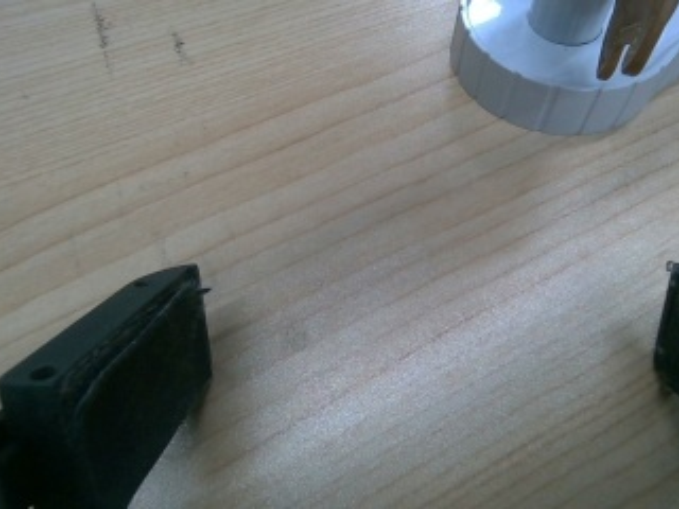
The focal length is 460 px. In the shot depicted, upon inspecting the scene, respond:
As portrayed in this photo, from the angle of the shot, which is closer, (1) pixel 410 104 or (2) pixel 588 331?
(2) pixel 588 331

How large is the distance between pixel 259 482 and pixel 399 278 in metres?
0.05

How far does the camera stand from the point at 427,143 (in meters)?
0.12

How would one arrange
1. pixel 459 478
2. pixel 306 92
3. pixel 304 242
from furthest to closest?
pixel 306 92 > pixel 304 242 > pixel 459 478

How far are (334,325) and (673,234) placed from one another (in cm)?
8.2

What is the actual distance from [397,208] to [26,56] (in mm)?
122

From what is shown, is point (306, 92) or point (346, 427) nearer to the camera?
point (346, 427)

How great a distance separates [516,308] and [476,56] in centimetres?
6.6

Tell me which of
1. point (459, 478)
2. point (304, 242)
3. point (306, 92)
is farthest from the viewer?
point (306, 92)

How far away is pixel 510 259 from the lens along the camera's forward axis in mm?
101

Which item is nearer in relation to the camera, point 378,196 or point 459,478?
point 459,478

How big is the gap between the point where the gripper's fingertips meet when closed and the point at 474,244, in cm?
1.7

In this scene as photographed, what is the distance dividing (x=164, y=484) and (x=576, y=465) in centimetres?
7.7

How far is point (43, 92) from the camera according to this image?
0.451 ft

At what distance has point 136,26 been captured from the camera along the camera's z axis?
0.15 meters

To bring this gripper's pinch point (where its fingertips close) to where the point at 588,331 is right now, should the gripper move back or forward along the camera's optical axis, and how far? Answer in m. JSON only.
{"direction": "back", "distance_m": 0.020}

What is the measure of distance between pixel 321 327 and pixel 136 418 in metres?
0.04

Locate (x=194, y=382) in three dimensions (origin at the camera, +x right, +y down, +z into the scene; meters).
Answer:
(-0.025, 0.022, 0.082)

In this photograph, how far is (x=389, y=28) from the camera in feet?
0.46

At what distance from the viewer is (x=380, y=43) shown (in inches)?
5.36

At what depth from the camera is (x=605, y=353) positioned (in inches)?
3.55

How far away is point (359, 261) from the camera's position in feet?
0.34

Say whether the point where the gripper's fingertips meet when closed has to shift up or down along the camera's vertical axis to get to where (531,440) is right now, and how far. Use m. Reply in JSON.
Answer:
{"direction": "down", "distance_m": 0.028}

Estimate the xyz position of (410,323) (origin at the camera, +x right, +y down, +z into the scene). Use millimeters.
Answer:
(15, 15, 97)

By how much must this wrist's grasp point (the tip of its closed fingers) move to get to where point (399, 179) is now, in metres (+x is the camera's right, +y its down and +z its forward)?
(-0.005, -0.026, 0.002)

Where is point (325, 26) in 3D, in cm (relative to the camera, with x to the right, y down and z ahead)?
(-0.4, -7.0, 14.2)

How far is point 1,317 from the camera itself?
107 mm
